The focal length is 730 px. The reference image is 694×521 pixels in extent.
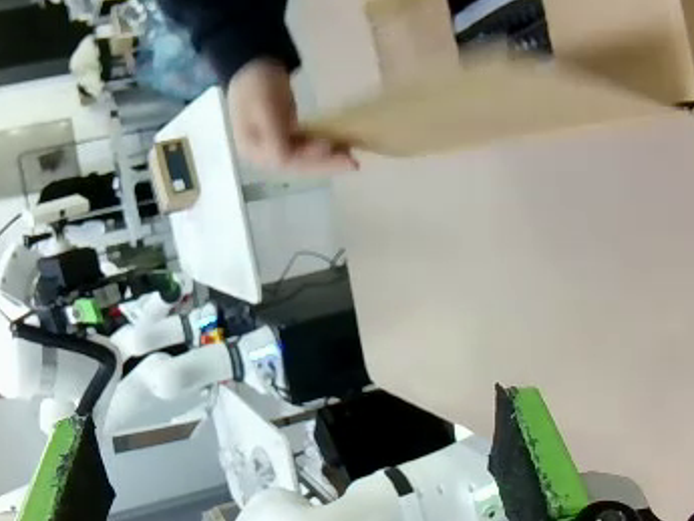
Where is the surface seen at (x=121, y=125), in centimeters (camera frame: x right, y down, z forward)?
(-149.6, -90.5, 469.8)

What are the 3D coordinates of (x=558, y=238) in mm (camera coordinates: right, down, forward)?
(189, -19, 640)

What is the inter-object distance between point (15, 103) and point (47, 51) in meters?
0.49

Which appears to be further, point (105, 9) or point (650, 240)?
point (105, 9)

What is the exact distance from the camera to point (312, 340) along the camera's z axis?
6.234 ft

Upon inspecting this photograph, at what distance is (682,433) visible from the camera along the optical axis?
0.53 meters

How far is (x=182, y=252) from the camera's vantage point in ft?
8.09

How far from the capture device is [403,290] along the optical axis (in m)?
0.95

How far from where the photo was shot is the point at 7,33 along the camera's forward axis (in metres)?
4.89

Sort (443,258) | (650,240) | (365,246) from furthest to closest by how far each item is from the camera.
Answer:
(365,246) → (443,258) → (650,240)

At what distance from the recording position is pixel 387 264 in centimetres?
98.9

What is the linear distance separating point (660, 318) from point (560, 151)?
6.60 inches

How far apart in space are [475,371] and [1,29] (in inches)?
205.41

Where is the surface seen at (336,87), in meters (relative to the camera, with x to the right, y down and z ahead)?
(-0.012, -0.242, 1.010)

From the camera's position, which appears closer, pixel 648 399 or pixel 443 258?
pixel 648 399

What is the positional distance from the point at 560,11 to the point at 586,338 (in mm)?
305

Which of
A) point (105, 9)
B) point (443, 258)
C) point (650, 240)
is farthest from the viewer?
point (105, 9)

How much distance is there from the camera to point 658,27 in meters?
0.37

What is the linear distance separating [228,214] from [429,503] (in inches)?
43.22

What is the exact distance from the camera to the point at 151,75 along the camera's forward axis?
12.847ft

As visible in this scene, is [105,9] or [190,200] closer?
[190,200]

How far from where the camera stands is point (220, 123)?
1.75m

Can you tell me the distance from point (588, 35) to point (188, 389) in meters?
1.73
